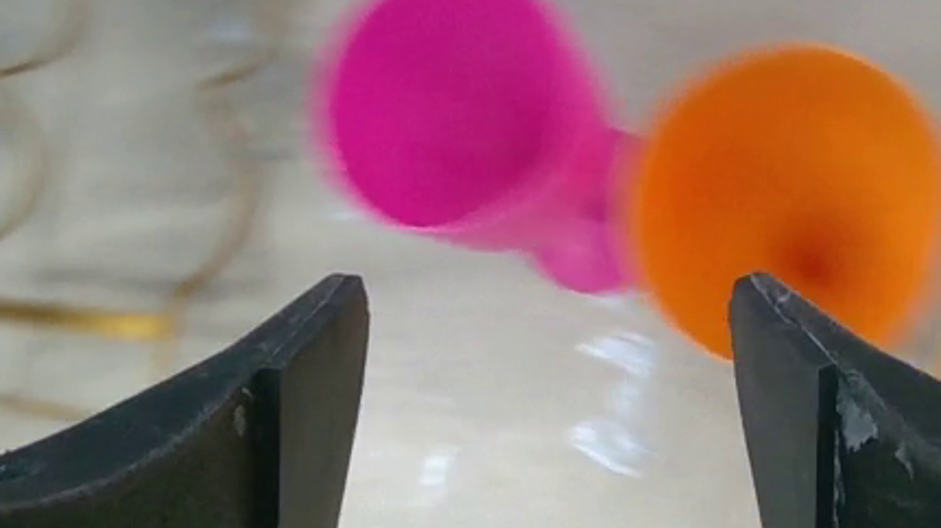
the pink cup separation from fingertips: 0.179 meters
